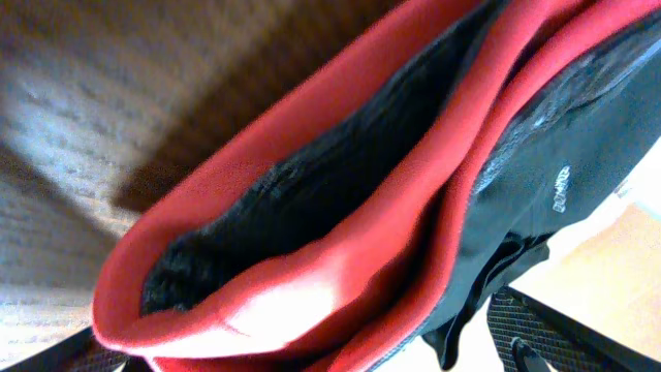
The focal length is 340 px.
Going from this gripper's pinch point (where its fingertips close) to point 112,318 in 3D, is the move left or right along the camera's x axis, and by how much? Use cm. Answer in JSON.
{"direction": "left", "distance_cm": 3.7}

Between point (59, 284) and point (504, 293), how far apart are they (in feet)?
0.351

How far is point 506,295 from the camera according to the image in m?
0.088

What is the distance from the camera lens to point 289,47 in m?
0.059

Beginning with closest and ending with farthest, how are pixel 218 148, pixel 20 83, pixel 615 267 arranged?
pixel 20 83 < pixel 218 148 < pixel 615 267

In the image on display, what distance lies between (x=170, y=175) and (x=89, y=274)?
0.108ft

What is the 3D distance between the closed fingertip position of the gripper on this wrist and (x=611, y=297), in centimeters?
97.4

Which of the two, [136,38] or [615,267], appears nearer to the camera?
[136,38]

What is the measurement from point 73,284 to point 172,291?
0.105 feet

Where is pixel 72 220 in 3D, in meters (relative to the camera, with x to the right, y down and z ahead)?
(-0.049, 0.006, 0.063)

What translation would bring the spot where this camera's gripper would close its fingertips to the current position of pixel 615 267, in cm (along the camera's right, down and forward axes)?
(67.3, 15.8, 69.5)

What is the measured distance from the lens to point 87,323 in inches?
3.48

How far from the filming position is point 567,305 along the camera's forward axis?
0.806 m

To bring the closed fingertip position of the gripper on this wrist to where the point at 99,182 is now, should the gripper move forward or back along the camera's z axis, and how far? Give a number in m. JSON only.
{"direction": "back", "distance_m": 0.035}

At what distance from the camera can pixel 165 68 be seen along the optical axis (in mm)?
51

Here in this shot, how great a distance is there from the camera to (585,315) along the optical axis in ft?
2.589

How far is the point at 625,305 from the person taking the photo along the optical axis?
0.767m

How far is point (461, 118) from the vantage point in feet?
0.180

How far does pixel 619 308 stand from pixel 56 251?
1.041 meters

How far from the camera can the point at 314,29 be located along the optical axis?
5.9 centimetres

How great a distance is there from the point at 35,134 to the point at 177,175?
0.023 meters

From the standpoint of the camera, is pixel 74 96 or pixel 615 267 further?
pixel 615 267

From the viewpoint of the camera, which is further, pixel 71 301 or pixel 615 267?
pixel 615 267

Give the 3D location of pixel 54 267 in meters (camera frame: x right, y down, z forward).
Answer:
(-0.058, 0.017, 0.069)

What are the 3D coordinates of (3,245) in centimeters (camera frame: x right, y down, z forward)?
(-5.9, 1.1, 5.9)

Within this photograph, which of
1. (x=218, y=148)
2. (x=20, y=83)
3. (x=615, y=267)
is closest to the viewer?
(x=20, y=83)
